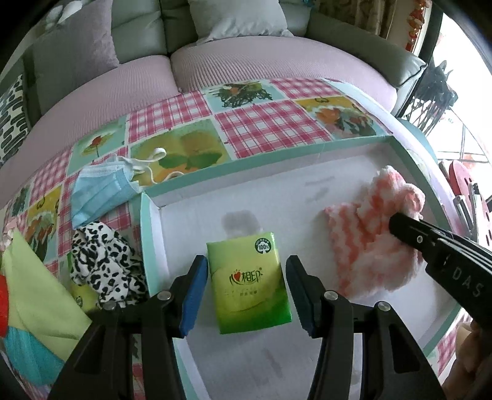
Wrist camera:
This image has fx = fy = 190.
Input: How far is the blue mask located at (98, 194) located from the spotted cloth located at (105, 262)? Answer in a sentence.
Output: As the crow flies, the blue mask to the spotted cloth located at (105, 262) is 0.082 meters.
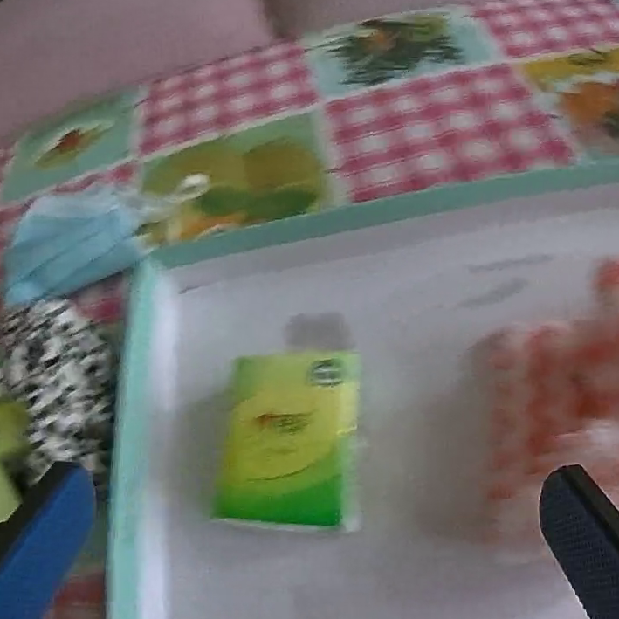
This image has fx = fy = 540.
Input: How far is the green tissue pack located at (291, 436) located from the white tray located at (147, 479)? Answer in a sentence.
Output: As the crow flies, the green tissue pack to the white tray is 0.066 meters.
